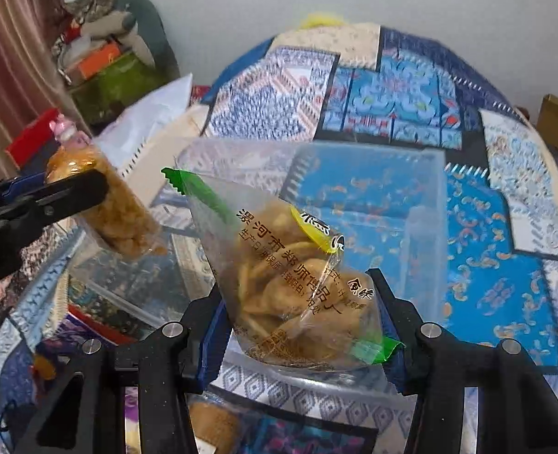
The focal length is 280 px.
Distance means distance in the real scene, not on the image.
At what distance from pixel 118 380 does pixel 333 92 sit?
401 mm

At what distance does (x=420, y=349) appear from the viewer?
0.239ft

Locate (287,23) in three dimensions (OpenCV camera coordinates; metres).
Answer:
(0.024, -0.916, 1.057)

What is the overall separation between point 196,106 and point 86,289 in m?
0.307

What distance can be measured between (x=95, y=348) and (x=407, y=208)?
0.245 m

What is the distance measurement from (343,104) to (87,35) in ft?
5.349

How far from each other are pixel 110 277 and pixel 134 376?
23.7cm

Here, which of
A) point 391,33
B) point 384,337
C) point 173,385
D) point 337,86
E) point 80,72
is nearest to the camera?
point 173,385

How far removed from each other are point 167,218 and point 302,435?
245 millimetres

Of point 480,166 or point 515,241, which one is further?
point 480,166

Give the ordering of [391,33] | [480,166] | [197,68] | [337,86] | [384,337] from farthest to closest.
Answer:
[197,68]
[391,33]
[337,86]
[480,166]
[384,337]

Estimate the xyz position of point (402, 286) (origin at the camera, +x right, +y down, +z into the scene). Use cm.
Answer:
(9.1, 4.6, 19.7)

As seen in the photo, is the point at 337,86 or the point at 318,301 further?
the point at 337,86

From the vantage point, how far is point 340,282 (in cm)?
10.1

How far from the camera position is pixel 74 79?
1.044 m

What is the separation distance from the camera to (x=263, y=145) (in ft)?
1.093

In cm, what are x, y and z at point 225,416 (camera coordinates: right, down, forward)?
(-3.3, 11.3, 14.0)

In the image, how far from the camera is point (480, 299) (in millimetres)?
171

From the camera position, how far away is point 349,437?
13.9 cm

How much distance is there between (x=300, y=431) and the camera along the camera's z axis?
5.85 inches

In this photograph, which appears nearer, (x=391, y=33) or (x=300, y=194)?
(x=300, y=194)

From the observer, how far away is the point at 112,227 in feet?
0.468

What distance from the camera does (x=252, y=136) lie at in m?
0.378
